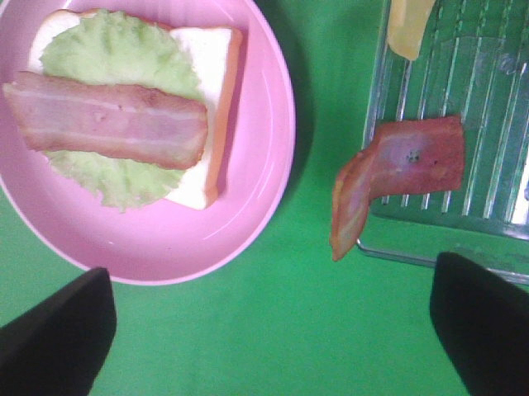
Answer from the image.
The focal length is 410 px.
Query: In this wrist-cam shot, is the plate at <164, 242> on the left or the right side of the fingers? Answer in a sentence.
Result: I'd say left.
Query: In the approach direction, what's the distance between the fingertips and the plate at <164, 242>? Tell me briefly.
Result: Around 5.8in to go.
